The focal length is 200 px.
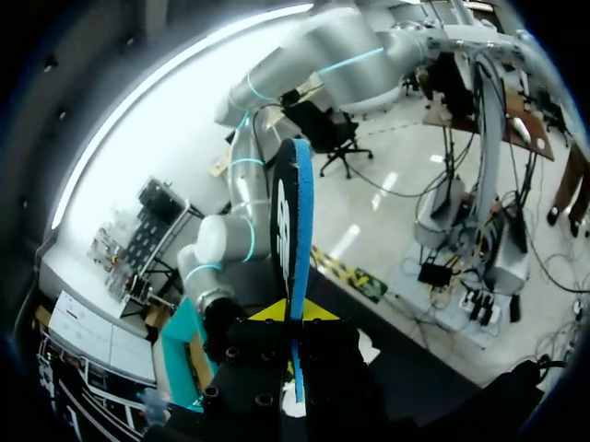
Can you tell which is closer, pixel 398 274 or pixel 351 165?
pixel 398 274

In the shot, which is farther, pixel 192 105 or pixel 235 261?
pixel 192 105

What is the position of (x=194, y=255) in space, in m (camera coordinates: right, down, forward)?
(-0.231, 0.067, 0.397)

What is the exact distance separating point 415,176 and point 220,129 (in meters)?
2.695

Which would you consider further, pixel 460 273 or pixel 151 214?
pixel 151 214

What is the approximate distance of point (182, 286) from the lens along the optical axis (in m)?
2.581

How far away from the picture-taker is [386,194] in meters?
1.596

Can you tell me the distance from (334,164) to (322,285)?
2.052 meters

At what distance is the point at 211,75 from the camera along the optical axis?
7.003 feet

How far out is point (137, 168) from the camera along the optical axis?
204.1 centimetres

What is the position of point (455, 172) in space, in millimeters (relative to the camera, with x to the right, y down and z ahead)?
(1476, -494, 1295)

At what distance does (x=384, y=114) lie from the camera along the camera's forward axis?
2466 millimetres

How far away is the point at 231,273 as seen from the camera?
0.837m

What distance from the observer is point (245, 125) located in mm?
484

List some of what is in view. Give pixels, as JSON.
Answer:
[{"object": "insole", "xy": [297, 222]}]

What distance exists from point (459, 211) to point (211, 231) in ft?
3.910

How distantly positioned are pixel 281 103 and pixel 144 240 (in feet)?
7.983

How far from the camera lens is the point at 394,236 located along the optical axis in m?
1.324
